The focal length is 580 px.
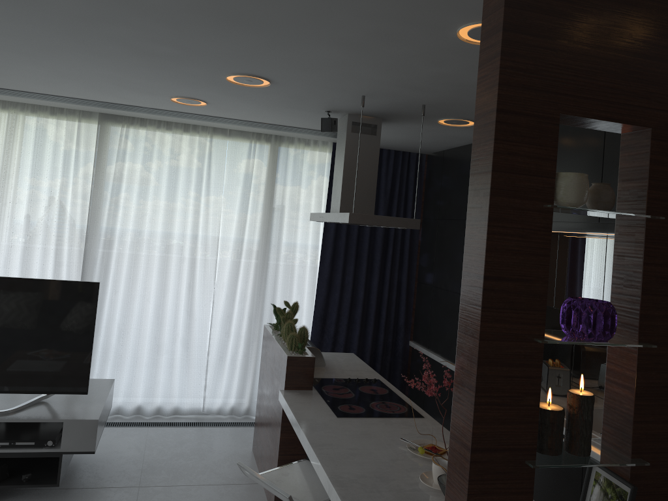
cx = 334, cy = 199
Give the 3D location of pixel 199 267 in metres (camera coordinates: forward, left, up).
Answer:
(5.12, 1.19, -0.60)

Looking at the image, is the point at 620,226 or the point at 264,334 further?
the point at 264,334

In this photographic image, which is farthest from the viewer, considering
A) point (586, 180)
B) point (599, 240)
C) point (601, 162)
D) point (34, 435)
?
point (599, 240)

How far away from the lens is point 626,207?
1555 millimetres

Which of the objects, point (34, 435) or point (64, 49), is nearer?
point (64, 49)

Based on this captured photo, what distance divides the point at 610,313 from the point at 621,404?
0.28m

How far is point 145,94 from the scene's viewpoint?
3929 millimetres

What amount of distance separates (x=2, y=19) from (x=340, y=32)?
4.95ft

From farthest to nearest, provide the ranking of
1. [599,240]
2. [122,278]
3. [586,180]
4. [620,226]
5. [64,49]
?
[122,278]
[599,240]
[64,49]
[620,226]
[586,180]

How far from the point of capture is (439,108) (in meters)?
3.54

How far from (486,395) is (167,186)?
13.6 ft

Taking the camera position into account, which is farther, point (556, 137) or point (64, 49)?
point (64, 49)

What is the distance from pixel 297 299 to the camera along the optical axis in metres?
5.33

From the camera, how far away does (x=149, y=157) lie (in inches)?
196

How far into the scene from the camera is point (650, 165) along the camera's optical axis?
4.90 feet

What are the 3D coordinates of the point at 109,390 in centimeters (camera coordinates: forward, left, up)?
(400, 156, -133)

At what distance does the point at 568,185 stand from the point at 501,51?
1.19ft

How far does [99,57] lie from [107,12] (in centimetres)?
80

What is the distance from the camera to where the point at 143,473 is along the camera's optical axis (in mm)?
3894

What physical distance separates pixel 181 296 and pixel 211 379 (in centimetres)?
79

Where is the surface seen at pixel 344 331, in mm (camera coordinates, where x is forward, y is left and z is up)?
(5343, -94, -1230)

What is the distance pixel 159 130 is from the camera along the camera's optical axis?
5.06 meters

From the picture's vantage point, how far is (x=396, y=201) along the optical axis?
549 cm
